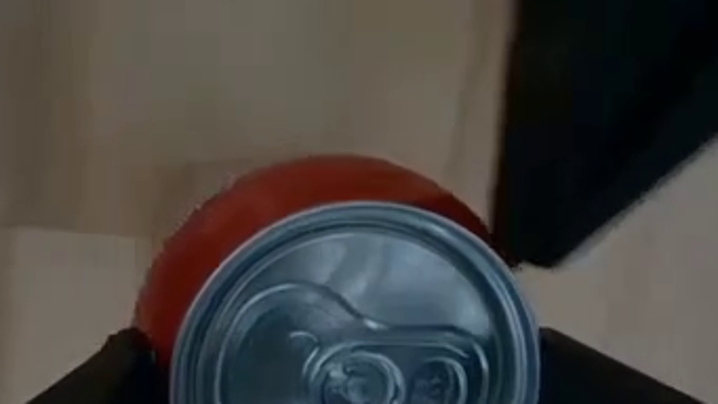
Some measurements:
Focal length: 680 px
Query: closer one? point (613, 259) / point (312, 186)
Result: Of the two, point (613, 259) and point (312, 186), the one nearest the camera is point (312, 186).
Query: farther from camera: point (32, 165) or point (708, 142)?
Result: Comparing point (32, 165) with point (708, 142), the object at greater depth is point (32, 165).
Query: Which lies at the greater depth: point (346, 251) or point (133, 129)?
Result: In this photo, of point (346, 251) and point (133, 129), the more distant one is point (133, 129).
Query: What's the distance from my viewpoint to point (87, 133), in meters?
Result: The photo places point (87, 133) at a depth of 0.199 m.
Query: Distance, point (32, 165) to point (346, 251), in meters?
Result: The distance from point (32, 165) to point (346, 251) is 0.140 m.
Query: Let me check the distance from point (133, 129) to point (708, 142). Report lengths in meters.
Result: distance from point (133, 129) to point (708, 142) is roughly 0.152 m
